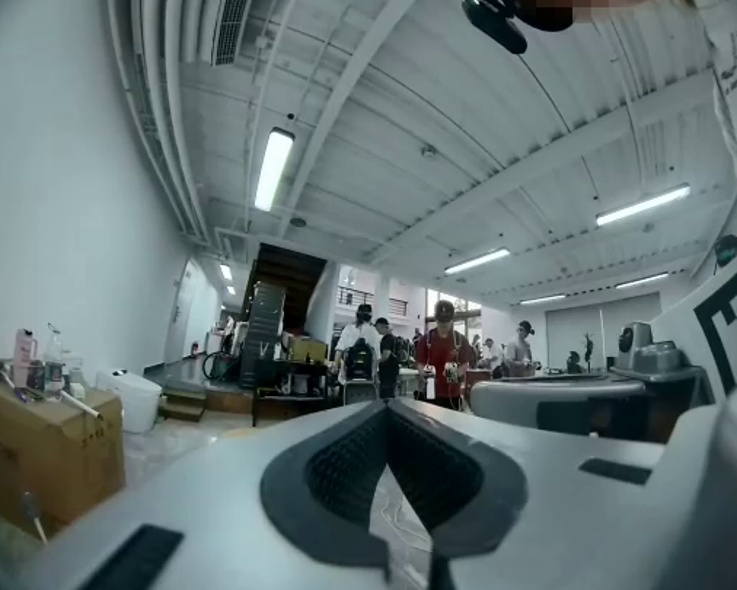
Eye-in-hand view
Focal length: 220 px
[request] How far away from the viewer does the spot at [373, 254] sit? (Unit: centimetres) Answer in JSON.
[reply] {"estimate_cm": 395.2}
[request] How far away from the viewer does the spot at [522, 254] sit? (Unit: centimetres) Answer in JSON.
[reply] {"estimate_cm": 329.7}
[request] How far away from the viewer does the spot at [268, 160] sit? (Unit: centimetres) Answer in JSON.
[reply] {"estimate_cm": 160.9}
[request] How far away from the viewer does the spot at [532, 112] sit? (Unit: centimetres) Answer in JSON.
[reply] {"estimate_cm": 114.8}
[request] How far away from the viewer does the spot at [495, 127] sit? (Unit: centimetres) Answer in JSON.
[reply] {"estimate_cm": 138.1}
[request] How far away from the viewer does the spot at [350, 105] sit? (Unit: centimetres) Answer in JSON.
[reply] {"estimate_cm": 141.0}
